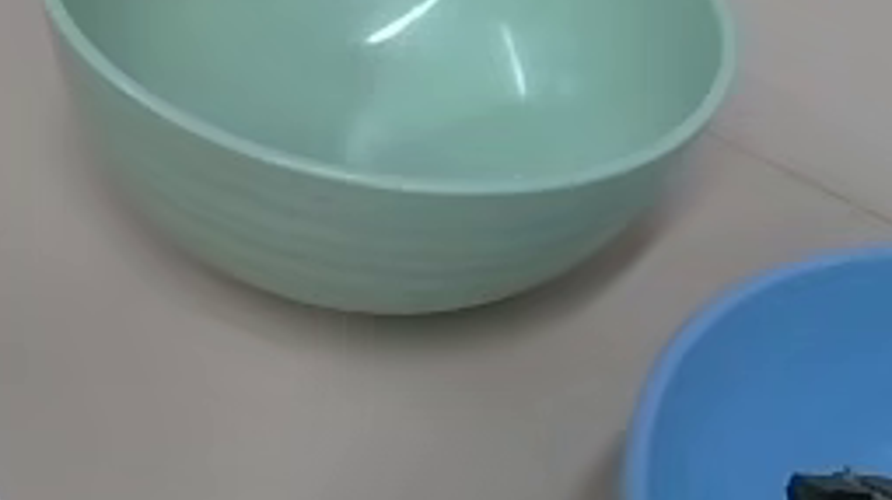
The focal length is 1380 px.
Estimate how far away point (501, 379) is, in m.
0.270
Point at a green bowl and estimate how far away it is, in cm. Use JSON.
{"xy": [386, 61], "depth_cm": 30.5}
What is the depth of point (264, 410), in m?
0.257
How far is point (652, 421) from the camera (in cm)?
19.0
